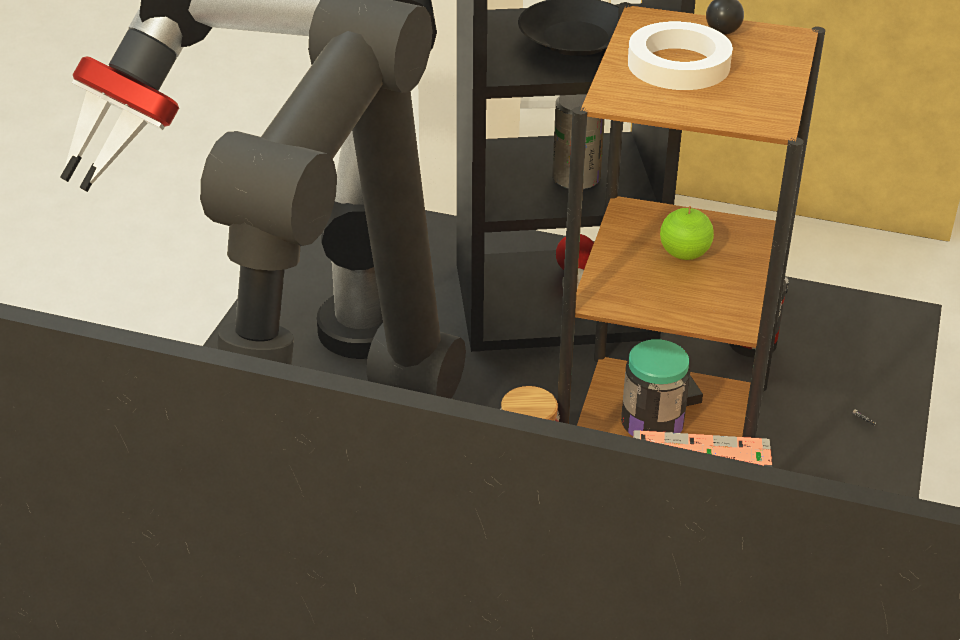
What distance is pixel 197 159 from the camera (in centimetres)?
411.4

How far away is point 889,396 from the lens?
2.057m

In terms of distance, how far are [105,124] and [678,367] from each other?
2744 mm

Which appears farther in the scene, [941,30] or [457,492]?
[941,30]

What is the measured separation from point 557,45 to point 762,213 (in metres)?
2.084

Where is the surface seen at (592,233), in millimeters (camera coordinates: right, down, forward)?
(285, -219, 3853)

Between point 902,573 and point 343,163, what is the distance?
987 millimetres

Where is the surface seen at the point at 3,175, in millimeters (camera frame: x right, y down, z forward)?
(-1267, -384, 4042)

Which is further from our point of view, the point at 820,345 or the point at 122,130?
the point at 820,345

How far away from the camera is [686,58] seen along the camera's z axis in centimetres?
168.1

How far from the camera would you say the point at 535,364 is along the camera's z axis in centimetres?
210.4

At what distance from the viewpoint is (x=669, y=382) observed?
190.8 centimetres

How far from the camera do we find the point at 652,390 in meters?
1.912

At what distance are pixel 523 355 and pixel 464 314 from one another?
0.124 meters

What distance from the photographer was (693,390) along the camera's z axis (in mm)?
2026

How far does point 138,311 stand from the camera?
3582mm

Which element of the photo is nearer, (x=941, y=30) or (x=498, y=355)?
(x=498, y=355)
